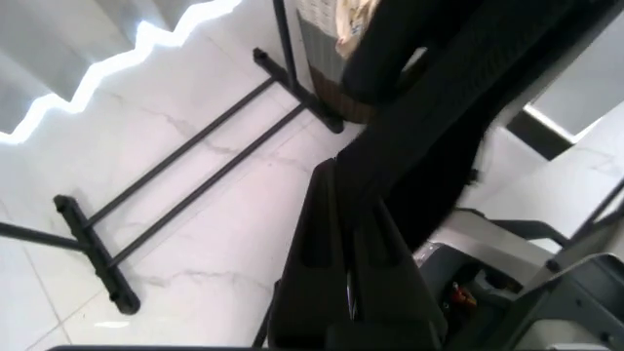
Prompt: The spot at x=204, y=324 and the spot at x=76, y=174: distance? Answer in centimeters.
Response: Approximately 60.3cm.

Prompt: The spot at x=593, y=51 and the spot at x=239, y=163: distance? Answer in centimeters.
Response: Approximately 85.6cm.

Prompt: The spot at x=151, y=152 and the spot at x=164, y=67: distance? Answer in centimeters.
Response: Approximately 31.6cm.

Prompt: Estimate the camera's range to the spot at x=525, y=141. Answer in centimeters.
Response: Approximately 89.2cm.

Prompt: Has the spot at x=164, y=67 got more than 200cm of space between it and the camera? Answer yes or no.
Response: No.

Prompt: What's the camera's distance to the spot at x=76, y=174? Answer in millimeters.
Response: Approximately 948mm.

